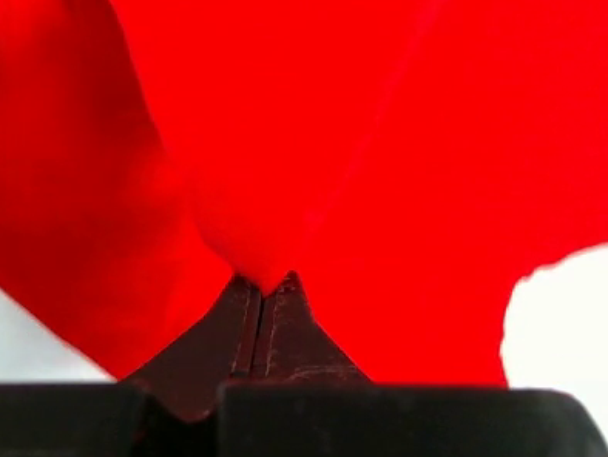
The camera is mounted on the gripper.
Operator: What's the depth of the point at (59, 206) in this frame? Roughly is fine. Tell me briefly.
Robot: I'd say 213 millimeters.
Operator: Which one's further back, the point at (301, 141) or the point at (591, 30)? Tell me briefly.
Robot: The point at (591, 30), by depth.
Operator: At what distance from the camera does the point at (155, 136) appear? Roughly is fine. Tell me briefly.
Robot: Around 220 millimeters.
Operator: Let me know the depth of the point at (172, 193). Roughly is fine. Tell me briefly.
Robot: 231 millimeters.
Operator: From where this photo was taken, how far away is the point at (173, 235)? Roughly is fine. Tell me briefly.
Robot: I'd estimate 238 millimeters.
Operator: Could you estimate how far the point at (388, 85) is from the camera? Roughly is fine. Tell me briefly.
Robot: Around 256 millimeters.
